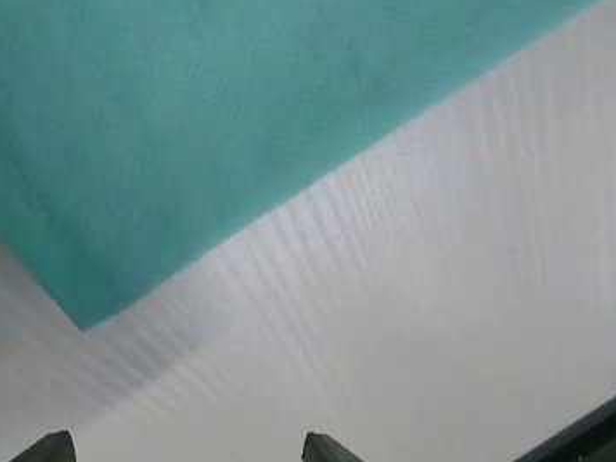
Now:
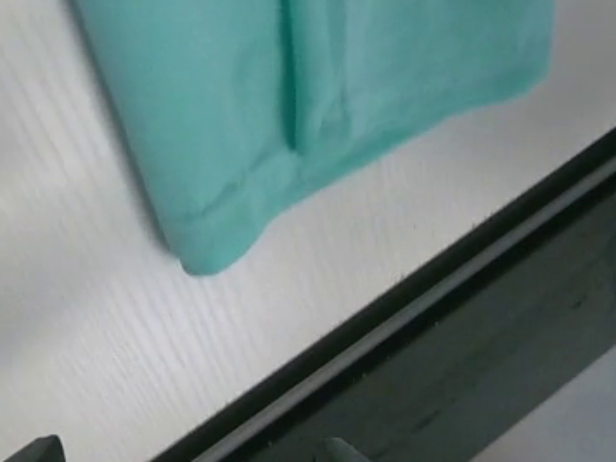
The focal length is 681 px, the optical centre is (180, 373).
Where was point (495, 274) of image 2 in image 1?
out of view
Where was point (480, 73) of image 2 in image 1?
out of view
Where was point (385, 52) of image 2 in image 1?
out of view
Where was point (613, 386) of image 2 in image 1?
out of view
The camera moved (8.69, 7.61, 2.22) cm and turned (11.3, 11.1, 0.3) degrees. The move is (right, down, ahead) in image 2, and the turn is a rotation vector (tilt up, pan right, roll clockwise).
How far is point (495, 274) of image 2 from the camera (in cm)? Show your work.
Match in image 1: out of view, so can't triangulate
Depth by eye ≈ 34.7 cm
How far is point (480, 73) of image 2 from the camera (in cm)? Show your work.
Match in image 1: out of view, so can't triangulate
Depth by eye ≈ 26.0 cm
